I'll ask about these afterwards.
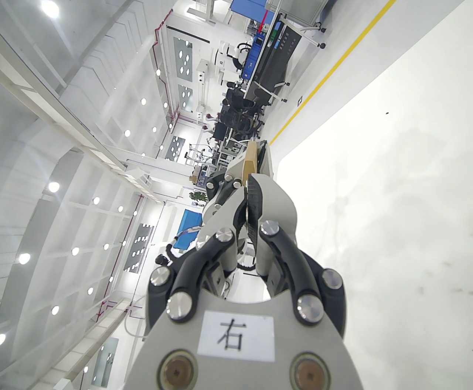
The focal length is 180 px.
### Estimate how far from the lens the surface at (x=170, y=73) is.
About 6.52 metres.

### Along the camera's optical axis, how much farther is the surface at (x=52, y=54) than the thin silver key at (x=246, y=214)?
The surface at (x=52, y=54) sits 2.71 metres further back.

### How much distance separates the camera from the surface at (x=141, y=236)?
Estimated at 6.95 metres.

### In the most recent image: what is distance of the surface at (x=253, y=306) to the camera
Maybe 0.07 metres.

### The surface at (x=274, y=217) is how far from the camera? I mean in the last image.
It's 0.11 metres away.

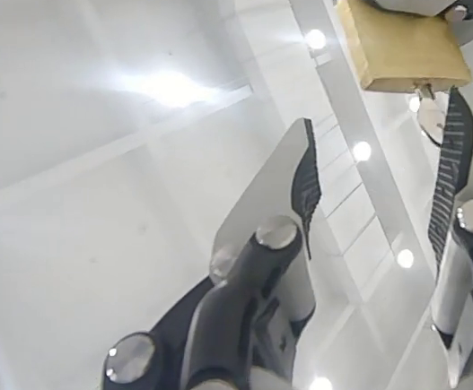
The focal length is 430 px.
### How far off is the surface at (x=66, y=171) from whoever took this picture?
3.12 metres from the camera.

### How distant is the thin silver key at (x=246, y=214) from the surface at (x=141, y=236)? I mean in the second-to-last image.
roughly 8.08 metres

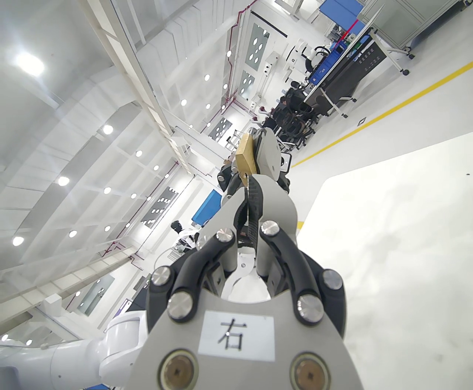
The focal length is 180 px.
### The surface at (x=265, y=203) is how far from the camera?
Close to 0.11 metres.

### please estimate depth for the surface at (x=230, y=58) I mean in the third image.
Depth: 6.45 metres.

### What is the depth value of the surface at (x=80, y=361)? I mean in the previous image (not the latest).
The camera is 3.11 metres from the surface at (x=80, y=361).

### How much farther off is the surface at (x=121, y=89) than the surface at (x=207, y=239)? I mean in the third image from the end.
It's 4.62 metres deeper.

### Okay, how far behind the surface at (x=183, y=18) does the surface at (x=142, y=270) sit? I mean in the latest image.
The surface at (x=142, y=270) sits 2.73 metres further back.

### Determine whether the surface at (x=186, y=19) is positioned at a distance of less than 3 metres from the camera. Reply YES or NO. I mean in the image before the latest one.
NO

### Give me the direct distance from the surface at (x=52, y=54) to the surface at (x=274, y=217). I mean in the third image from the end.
Around 4.96 metres.

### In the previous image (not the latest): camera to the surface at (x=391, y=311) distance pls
It's roughly 4.82 metres from the lens.

